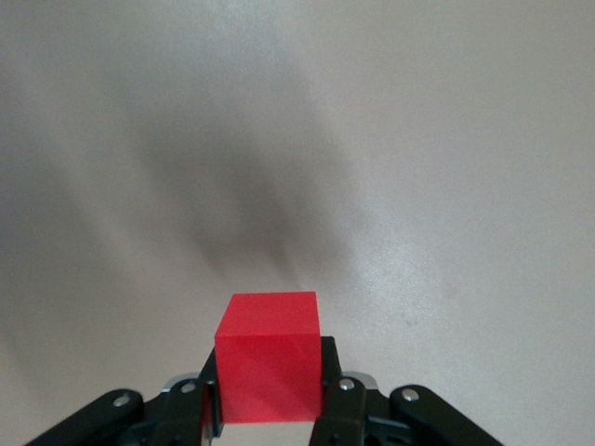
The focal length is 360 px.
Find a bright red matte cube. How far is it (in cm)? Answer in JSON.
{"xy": [267, 338], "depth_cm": 11.8}
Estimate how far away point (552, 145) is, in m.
0.222
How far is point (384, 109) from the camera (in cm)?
22.5
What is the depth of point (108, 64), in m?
0.232
